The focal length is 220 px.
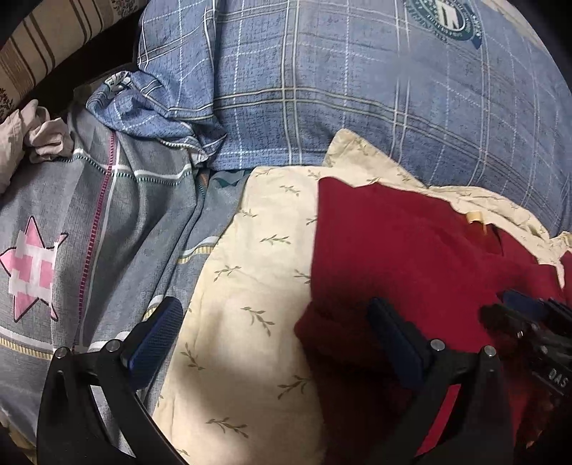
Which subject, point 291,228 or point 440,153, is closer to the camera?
point 291,228

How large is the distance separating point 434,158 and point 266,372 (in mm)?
316

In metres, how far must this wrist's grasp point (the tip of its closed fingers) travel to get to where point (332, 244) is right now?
0.05

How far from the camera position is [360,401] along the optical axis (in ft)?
0.28

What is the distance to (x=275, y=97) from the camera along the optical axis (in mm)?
244

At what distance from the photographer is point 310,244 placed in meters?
0.18

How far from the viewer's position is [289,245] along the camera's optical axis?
7.18 inches

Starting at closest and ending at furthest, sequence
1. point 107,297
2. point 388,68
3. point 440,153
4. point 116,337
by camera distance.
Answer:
1. point 116,337
2. point 107,297
3. point 388,68
4. point 440,153

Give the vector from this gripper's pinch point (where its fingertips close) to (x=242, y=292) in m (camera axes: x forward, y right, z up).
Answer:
(0.023, -0.024, -0.007)

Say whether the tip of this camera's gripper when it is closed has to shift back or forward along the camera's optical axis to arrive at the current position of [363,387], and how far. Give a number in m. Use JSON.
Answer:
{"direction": "back", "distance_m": 0.039}

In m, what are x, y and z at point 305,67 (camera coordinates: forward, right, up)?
(0.217, 0.037, 0.208)

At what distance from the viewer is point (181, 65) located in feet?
0.77

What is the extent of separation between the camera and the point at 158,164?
238 millimetres

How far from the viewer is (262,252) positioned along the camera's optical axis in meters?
0.18

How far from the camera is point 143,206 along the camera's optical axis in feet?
0.68

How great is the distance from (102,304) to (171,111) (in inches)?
9.67

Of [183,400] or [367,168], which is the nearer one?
[183,400]

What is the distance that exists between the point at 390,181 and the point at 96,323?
350 millimetres

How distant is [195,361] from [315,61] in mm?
333

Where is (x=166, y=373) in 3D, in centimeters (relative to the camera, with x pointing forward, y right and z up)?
(11.8, -7.7, -9.8)

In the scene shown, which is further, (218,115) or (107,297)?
(218,115)

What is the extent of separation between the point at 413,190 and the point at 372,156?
0.07 metres

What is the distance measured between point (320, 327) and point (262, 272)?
0.211 feet

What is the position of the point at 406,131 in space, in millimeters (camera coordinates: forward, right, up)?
(227, 169, 134)

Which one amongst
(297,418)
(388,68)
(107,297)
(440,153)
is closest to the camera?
(297,418)

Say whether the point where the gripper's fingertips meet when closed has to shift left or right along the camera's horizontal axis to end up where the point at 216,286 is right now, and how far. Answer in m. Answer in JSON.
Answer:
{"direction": "left", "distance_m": 0.046}

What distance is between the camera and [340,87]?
22.6 centimetres
